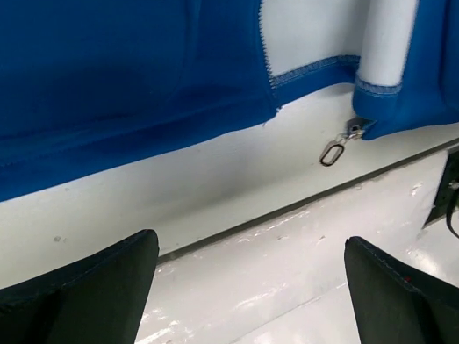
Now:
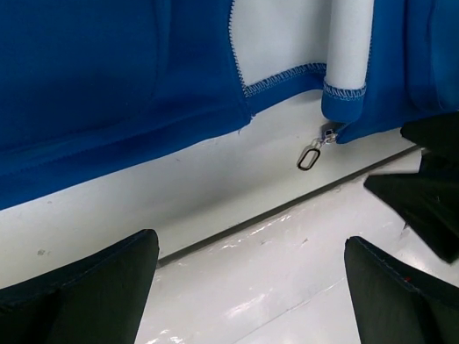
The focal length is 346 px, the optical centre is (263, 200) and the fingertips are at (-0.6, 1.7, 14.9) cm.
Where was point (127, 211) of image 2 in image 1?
[145, 200]
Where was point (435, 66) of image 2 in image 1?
out of view
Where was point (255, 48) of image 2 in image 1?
[286, 38]
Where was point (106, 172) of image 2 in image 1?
[125, 162]
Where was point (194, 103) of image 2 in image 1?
[219, 94]
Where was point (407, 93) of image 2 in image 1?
[441, 91]
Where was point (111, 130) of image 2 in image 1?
[132, 119]
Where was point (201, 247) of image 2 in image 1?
[217, 240]
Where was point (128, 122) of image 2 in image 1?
[151, 111]
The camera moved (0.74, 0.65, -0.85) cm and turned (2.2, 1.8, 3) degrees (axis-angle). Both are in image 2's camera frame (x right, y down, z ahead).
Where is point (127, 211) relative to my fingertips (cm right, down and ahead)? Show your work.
Match in image 1: (145, 200)
Lens distortion: small
Without the rotation = (145, 200) rotated by (-2.2, -1.8, -3) degrees = (133, 220)
Disparity in y = 220 - 211 = 9 px, too small to triangulate
Depth by eye ~ 23.3 cm
Right of the camera = (x - centre x) * depth / focal length = (127 - 263) * 23.3 / 346 = -9.2 cm
Down from the camera = (y - centre y) * depth / focal length = (211 - 200) * 23.3 / 346 = 0.7 cm
Offset = (right, down, depth) - fingertips = (-9.2, 0.7, 23.3) - (-0.6, 1.7, 14.9) = (-8.6, -1.0, 8.4) cm
Is that point where the fingertips would close? no
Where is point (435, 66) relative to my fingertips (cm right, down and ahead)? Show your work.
Match in image 1: out of view, so can't triangulate
Depth by eye ~ 27.8 cm
Right of the camera ~ 14.0 cm
Down from the camera ~ -10.9 cm
Offset = (right, down, depth) - fingertips = (14.0, -10.9, 27.8) - (-0.6, 1.7, 14.9) = (14.6, -12.6, 12.9) cm
Is that point where the fingertips would close? no
